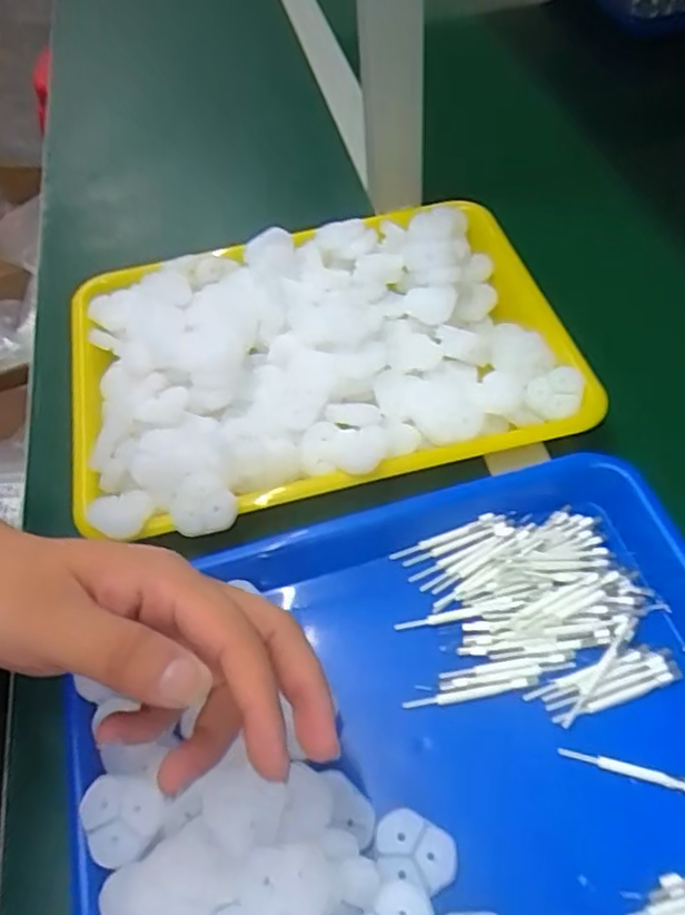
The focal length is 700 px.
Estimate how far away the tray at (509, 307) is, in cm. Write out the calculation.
Edges: (71, 502), (600, 379)
Real span ≈ 37.5 cm
Span in pixels = √((600 − 71)² + (502 − 379)²) = 543 px
Distance from the camera = focal length × real span ÷ span in pixels = 700 × 37.5 ÷ 543 = 48.3 cm
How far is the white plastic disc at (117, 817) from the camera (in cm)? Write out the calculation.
Edges: (114, 775), (114, 870)
Real span ≈ 4.2 cm
Span in pixels = 870 − 775 = 95 px
Distance from the camera = focal length × real span ÷ span in pixels = 700 × 4.2 ÷ 95 = 30.9 cm
